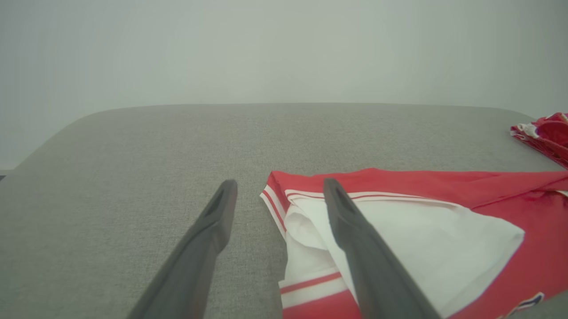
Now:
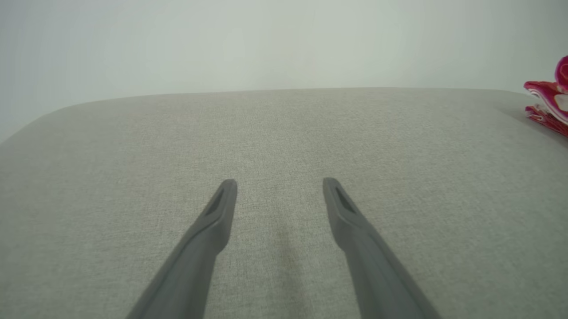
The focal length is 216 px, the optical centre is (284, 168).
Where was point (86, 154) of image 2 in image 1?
[124, 155]
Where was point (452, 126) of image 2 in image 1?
[437, 142]
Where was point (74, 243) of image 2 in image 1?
[121, 223]
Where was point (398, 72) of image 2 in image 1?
[399, 89]
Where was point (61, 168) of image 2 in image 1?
[105, 165]
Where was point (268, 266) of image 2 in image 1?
[269, 247]
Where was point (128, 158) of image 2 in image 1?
[159, 160]
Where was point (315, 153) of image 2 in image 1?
[313, 162]
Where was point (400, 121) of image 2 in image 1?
[390, 136]
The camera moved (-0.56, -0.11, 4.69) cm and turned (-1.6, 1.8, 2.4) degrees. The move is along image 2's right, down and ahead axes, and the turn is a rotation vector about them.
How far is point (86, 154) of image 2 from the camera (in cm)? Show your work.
In image 1: (124, 155)
Lens distortion: too large to triangulate
Estimated depth ≈ 22.4 cm
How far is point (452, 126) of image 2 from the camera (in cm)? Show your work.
In image 1: (437, 142)
Lens distortion: small
With the camera's turn undone = (437, 142) rotated by (1.6, -1.8, -2.4) degrees = (426, 130)
Parallax in x = 426 - 452 = -26 px
Pixels from centre = 426 - 284 = 142 px
Depth = (focal length * move right - pixels from centre * move ahead) / parallax = (216 * (-0.56) - 142 * 4.69) / (-26) = (-120.96 - 665.98) / (-26) = -786.94 / (-26) = 30.3 cm
